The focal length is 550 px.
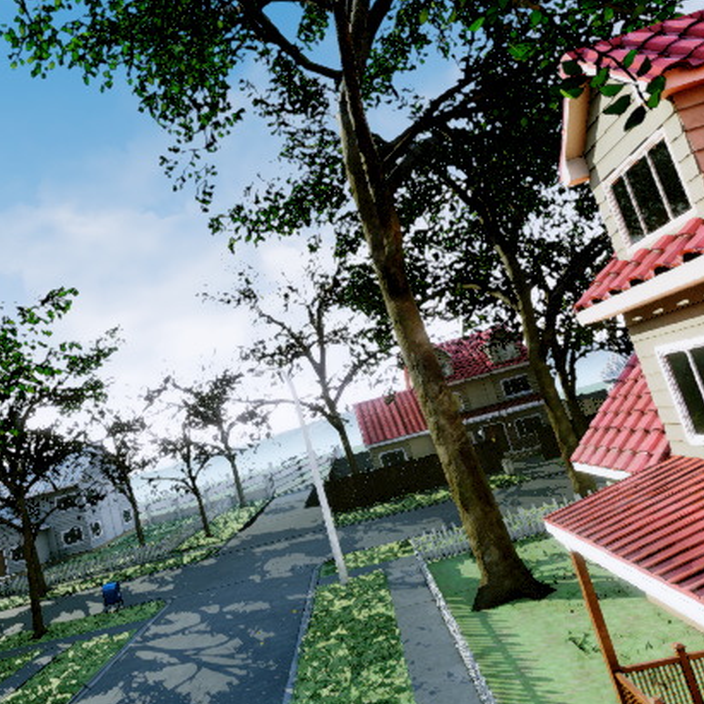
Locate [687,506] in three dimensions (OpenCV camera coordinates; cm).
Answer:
(370, 175, 681)

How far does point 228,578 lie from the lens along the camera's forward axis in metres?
25.6

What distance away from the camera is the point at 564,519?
8087 millimetres

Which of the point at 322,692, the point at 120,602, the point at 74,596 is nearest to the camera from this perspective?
the point at 322,692

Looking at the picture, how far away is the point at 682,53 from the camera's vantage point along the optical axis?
675cm

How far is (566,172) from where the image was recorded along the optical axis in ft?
28.7

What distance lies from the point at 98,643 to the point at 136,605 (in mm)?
4761

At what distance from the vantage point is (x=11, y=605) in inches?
1233

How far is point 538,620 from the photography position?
13.5m

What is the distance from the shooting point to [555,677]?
10957 millimetres

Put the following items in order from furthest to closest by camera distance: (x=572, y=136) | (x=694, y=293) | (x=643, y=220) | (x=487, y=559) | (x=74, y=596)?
(x=74, y=596), (x=487, y=559), (x=572, y=136), (x=643, y=220), (x=694, y=293)

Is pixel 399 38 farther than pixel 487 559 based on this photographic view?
Yes

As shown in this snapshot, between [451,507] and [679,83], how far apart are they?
1017 inches

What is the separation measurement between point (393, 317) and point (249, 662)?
10.8 metres

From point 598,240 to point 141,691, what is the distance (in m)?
30.4

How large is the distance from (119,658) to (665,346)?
18.8 m

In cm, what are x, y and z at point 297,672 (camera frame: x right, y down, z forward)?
(-149, 822, 1390)

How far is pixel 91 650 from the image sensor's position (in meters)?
18.9

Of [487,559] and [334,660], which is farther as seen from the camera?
[487,559]

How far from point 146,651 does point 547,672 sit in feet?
43.4

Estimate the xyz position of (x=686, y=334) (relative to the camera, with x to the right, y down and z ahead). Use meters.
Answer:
(4.13, -0.21, 7.65)

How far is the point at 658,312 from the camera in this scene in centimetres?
806
